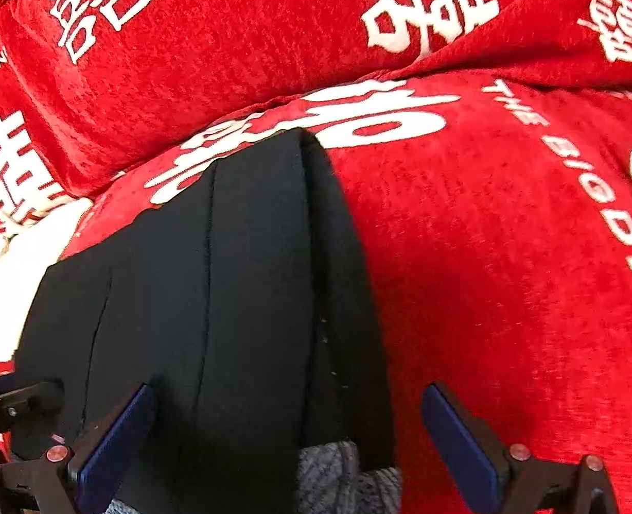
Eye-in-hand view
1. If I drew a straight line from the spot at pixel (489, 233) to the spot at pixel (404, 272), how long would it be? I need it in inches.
2 inches
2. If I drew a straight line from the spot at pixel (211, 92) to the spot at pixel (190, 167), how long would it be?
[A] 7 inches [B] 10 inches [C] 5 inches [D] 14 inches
C
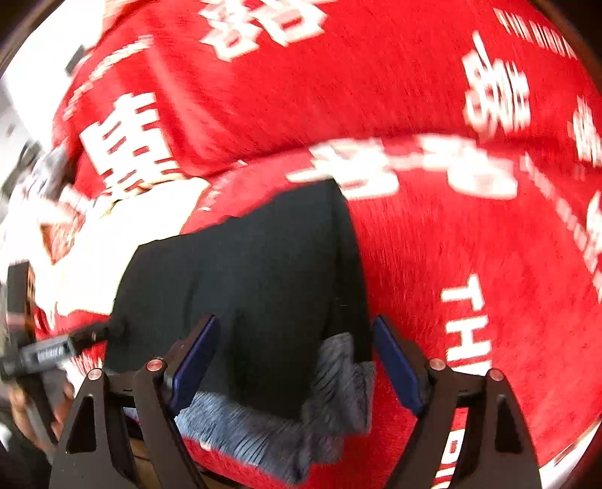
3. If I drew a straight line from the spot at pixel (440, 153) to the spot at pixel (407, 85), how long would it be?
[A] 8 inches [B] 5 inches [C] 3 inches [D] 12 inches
B
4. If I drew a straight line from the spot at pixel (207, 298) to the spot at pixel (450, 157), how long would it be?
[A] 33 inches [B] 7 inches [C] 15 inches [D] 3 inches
C
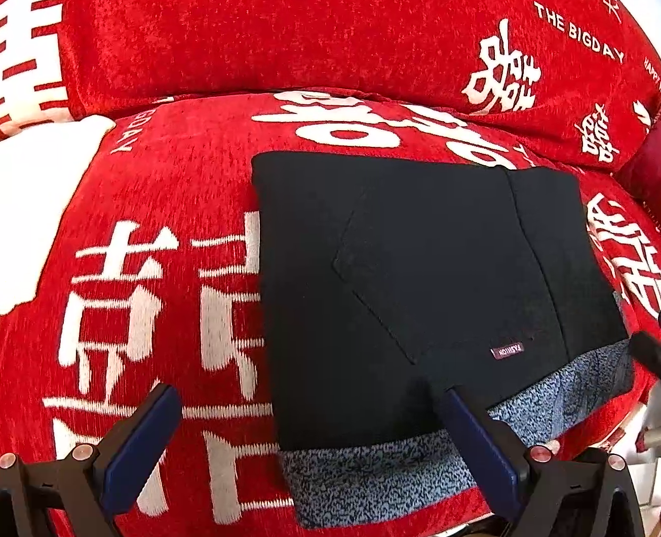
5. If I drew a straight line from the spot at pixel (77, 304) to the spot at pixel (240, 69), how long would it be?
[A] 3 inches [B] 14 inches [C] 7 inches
B
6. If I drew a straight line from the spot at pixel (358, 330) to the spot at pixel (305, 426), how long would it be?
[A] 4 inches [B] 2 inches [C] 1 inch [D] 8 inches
B
